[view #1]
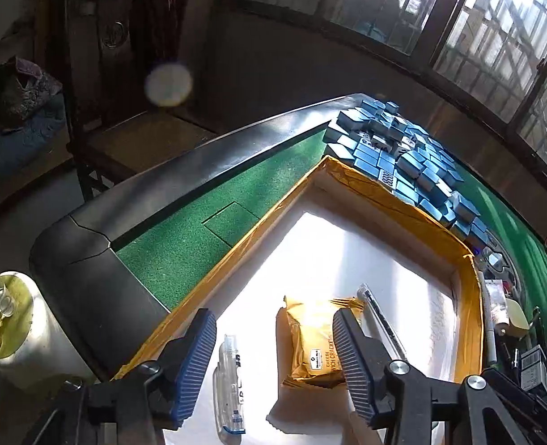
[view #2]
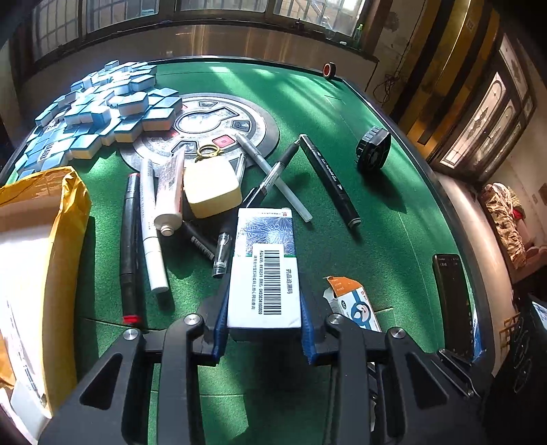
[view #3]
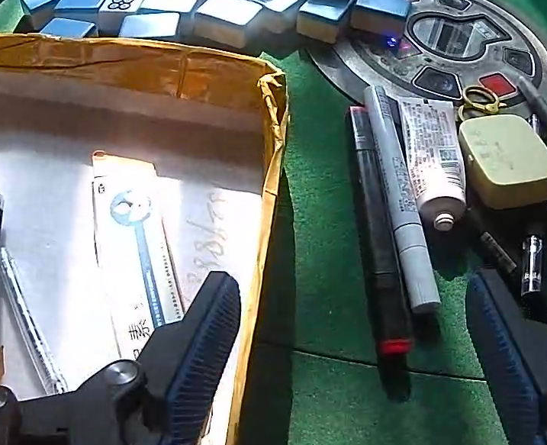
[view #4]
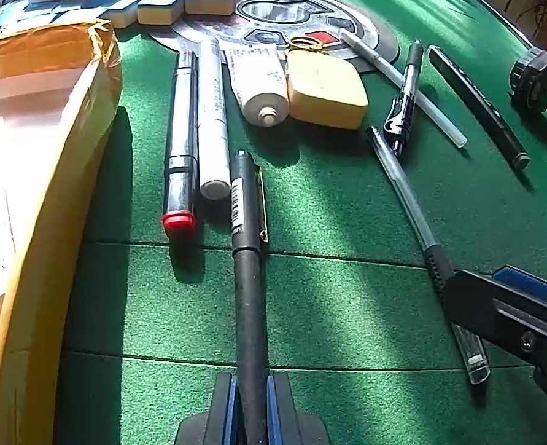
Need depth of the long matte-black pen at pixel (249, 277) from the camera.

The long matte-black pen at pixel (249, 277) sits about 13.5 cm away.

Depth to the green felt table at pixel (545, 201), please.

Looks like 21.5 cm.

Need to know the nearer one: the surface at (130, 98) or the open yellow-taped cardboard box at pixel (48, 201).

It looks like the open yellow-taped cardboard box at pixel (48, 201) is nearer.

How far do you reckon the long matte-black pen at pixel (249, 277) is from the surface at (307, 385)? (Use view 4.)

Around 4.5 cm.

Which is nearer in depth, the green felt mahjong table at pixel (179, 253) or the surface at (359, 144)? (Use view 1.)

I'd say the green felt mahjong table at pixel (179, 253).

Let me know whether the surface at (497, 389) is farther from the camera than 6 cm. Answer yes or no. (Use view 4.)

Yes.

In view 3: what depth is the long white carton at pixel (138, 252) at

Roughly 20.2 cm from the viewpoint.

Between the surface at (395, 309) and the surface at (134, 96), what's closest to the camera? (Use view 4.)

I'd say the surface at (395, 309).

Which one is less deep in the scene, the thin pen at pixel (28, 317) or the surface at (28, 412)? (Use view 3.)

It's the surface at (28, 412).

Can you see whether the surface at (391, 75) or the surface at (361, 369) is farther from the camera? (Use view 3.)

The more distant is the surface at (391, 75).

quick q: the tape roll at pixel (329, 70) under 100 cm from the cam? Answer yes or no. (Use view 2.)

Yes.

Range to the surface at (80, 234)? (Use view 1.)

About 19.1 cm.

